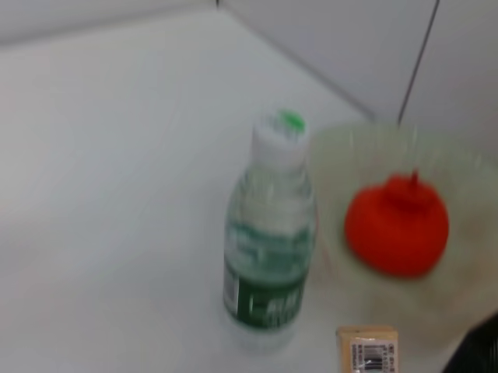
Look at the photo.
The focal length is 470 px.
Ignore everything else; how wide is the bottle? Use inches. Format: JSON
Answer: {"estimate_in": 2.2}
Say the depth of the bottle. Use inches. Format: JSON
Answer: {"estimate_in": 10.8}
